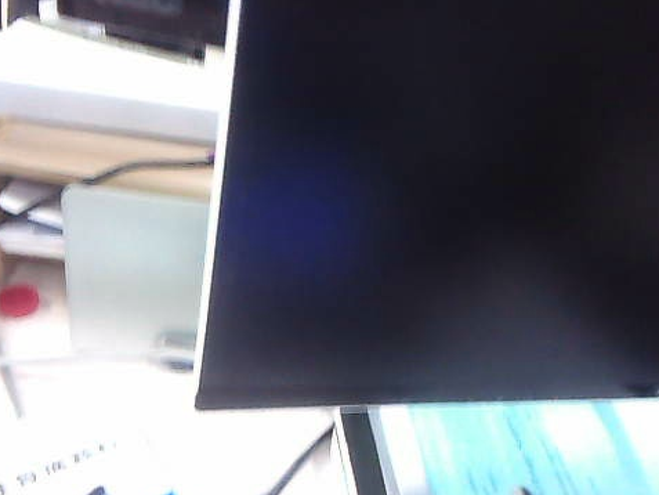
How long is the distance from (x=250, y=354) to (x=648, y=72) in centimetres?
19.5

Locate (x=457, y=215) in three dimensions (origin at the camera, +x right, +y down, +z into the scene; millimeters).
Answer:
(51, -13, 247)

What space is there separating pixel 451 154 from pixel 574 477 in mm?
275

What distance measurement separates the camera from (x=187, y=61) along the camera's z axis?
0.632 m

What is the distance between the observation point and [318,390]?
302mm

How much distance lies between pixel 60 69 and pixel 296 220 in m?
0.421

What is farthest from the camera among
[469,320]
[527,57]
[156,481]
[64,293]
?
[64,293]

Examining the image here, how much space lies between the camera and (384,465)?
0.388 m

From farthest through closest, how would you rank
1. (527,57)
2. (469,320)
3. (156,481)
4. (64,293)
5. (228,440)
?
(64,293) > (228,440) > (156,481) > (469,320) > (527,57)

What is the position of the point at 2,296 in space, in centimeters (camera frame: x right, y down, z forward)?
(-28.5, 4.3, 57.2)

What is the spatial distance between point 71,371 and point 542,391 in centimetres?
37.6

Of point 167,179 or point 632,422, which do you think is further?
point 167,179

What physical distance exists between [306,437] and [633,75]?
383mm

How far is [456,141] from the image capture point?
22.6cm

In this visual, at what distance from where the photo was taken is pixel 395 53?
0.662 feet

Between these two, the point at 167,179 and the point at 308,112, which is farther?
the point at 167,179

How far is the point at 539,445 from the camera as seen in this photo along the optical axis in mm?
416

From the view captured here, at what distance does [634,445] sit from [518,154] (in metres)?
0.296

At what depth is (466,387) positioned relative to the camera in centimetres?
31.9

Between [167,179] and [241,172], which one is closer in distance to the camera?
[241,172]

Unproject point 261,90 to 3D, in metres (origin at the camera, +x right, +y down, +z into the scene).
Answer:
(-0.022, -0.051, 0.204)

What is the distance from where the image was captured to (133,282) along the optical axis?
50.7 cm

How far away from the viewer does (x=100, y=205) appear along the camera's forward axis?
464 millimetres
